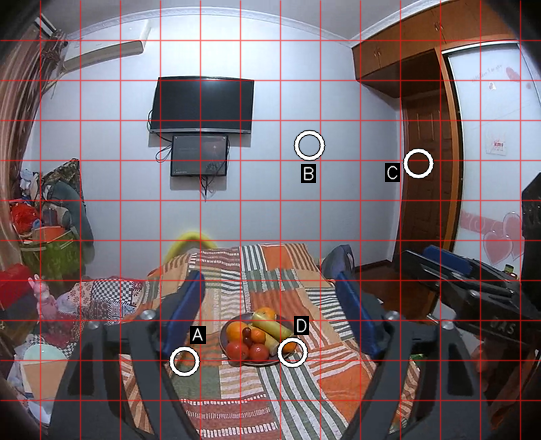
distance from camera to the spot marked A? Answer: 0.36 m
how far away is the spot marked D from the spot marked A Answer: 0.25 m
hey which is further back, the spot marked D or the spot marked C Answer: the spot marked C
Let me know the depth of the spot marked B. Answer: 1.62 m
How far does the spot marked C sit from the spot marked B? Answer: 1.25 m
